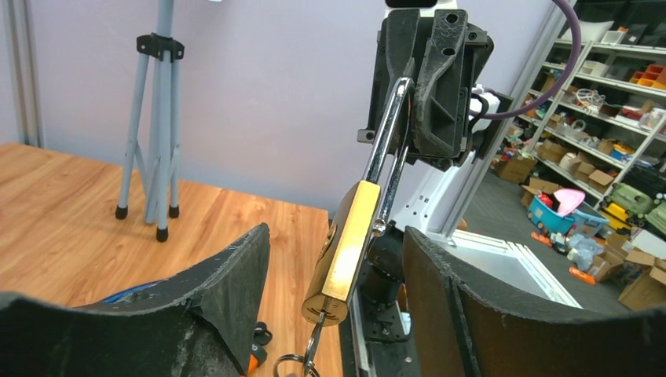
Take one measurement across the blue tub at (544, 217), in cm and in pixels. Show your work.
Actual size ≈ 45.0 cm
Edge pixels: (529, 208), (569, 229)
Size in the image = √((569 - 529)² + (229 - 208)²) = 45 px
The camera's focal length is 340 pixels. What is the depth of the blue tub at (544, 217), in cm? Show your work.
Depth = focal length × actual size / size in the image = 340 × 45.0 / 45 = 340.0 cm
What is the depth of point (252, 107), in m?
0.750
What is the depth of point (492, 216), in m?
3.503
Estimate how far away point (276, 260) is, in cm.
63.8
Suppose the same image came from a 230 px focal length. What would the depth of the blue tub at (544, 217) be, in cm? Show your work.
Depth = focal length × actual size / size in the image = 230 × 45.0 / 45 = 230.0 cm
